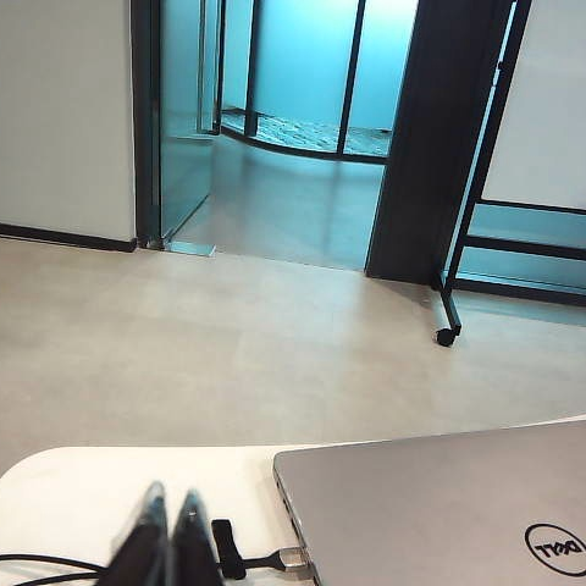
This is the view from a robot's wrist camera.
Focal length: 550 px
Would the closed Dell laptop at [459, 514] remain out ahead of the end effector after it moves 10 cm forward? Write 1 for yes and 0 for no.
Answer: 1
How much do the fingers need to go left or right to get in line with the closed Dell laptop at [459, 514] in cm?
Answer: Roughly 16.7 cm right for the closed Dell laptop at [459, 514].
